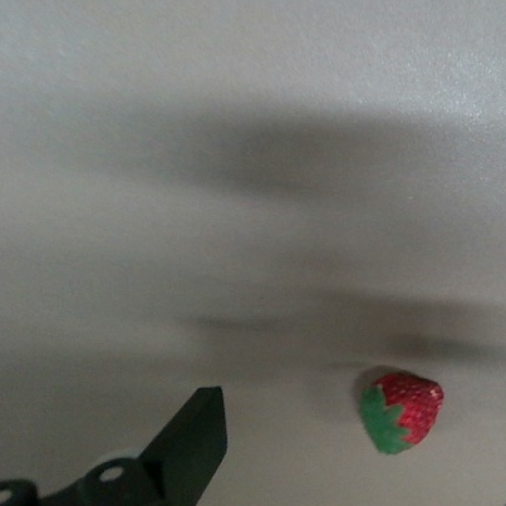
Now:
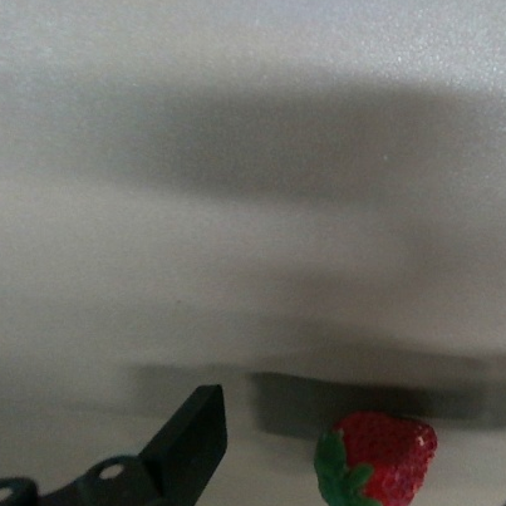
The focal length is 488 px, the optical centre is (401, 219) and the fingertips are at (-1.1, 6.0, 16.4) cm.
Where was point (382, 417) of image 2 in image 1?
[406, 377]
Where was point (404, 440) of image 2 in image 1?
[423, 392]
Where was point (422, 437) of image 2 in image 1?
[434, 391]
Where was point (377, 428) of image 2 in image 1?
[403, 384]
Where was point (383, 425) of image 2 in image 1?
[407, 382]
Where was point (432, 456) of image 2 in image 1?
[441, 404]
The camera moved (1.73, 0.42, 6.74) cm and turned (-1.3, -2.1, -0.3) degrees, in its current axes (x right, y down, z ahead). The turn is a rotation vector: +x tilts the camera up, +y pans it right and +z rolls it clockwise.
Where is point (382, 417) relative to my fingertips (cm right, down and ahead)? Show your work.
Match in image 1: (406, 377)
Lens distortion: small
With the camera's turn undone = (406, 377) rotated by (1.3, 2.1, 0.3) degrees = (423, 365)
Shift in y = 365 - 417 = -52 px
Pixels from centre = 365 - 219 = 146 px
Depth = (focal length * move down - pixels from centre * move ahead) / shift = (488 * 0.42 - 146 * 6.74) / (-52) = (204.96 - 984.04) / (-52) = -779.08 / (-52) = 15.0 cm
Right of the camera = (x - centre x) * depth / focal length = (382 - 401) * 15.0 / 488 = -0.6 cm
Down from the camera = (y - centre y) * depth / focal length = (417 - 219) * 15.0 / 488 = 6.1 cm
From the fingertips = (right, down, depth) - fingertips = (-0.6, 6.1, 15.0) - (-1.1, 6.0, 16.4) = (0.5, 0.1, -1.4) cm
Between the fingers? yes
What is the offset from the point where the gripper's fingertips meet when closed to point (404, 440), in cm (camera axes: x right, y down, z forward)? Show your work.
Match in image 1: (423, 392)
Lens distortion: small
With the camera's turn undone = (423, 392) rotated by (1.3, 2.1, 0.3) degrees = (440, 380)
Shift in y = 380 - 440 = -60 px
Pixels from centre = 380 - 219 = 161 px
Depth = (focal length * move down - pixels from centre * move ahead) / shift = (488 * 0.42 - 161 * 6.74) / (-60) = (204.96 - 1085.14) / (-60) = -880.18 / (-60) = 14.7 cm
Right of the camera = (x - centre x) * depth / focal length = (404 - 401) * 14.7 / 488 = 0.1 cm
Down from the camera = (y - centre y) * depth / focal length = (440 - 219) * 14.7 / 488 = 6.7 cm
From the fingertips = (right, down, depth) - fingertips = (0.1, 6.7, 14.7) - (-1.1, 6.0, 16.4) = (1.2, 0.7, -1.7) cm
Between the fingers? yes
